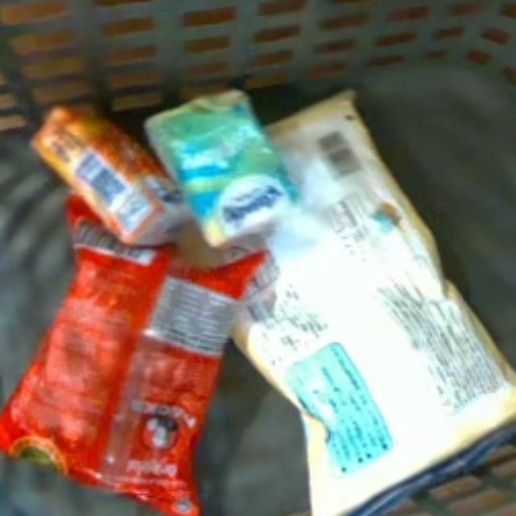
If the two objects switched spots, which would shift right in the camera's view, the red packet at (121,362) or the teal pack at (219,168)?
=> The red packet.
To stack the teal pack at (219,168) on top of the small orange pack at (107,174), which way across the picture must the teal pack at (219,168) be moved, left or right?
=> Left.
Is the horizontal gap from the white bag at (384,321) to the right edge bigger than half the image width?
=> No.
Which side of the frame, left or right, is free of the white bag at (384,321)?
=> Left.
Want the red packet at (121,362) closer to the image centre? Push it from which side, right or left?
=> Left.
